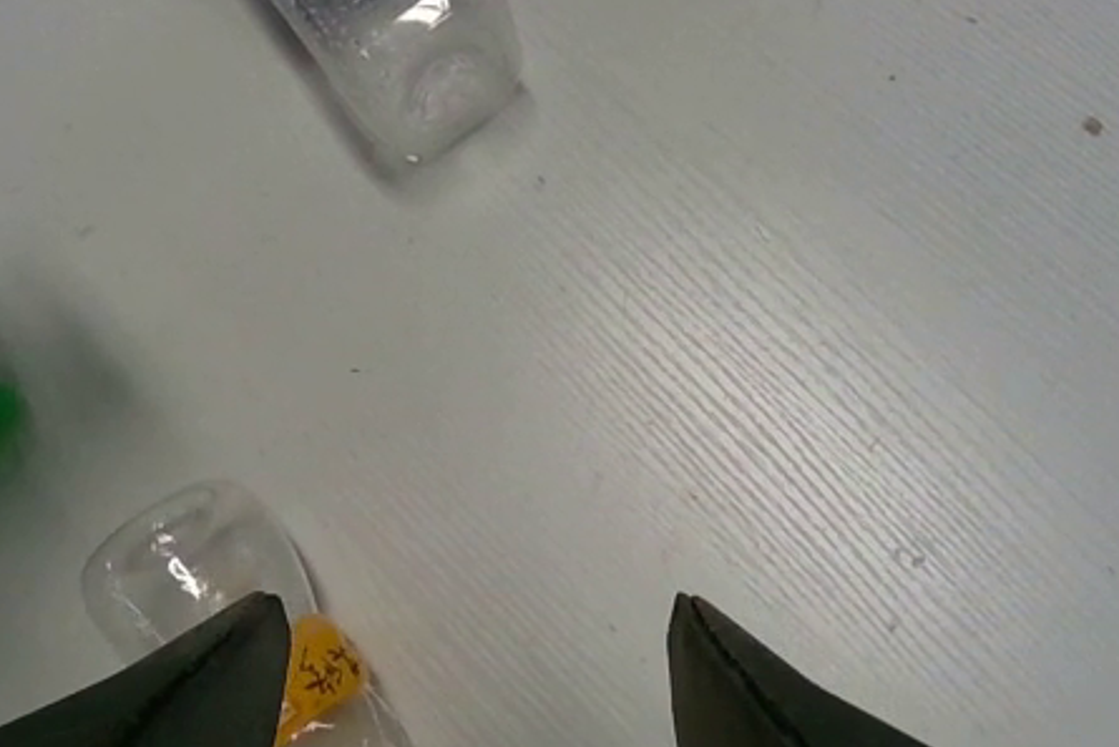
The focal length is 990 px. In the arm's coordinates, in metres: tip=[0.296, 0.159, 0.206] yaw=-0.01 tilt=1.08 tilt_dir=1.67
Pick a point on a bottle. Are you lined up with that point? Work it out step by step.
Bottle: pixel (207, 549)
Where the gripper would land, going straight down: (606, 657)
Error right in the picture ≈ -0.137 m
Error up in the picture ≈ 0.036 m
Picture right, in the arm's axes = (cos(yaw), sin(yaw)) = (cos(-0.01), sin(-0.01)) = (1.000, -0.010)
Picture up, in the arm's axes = (-sin(yaw), cos(yaw)) = (0.010, 1.000)
Move = error right × picture right + error up × picture up = -0.137 × (1.000, -0.010) + 0.036 × (0.010, 1.000) = (-0.137, 0.037) m
New position = tip + move = (0.296, 0.159) + (-0.137, 0.037) = (0.159, 0.196) m
Length of the move = √((-0.137)² + 0.037²) = 0.142 m
Lined up (within 0.02 m)? 0.142 ≥ 0.02, so no
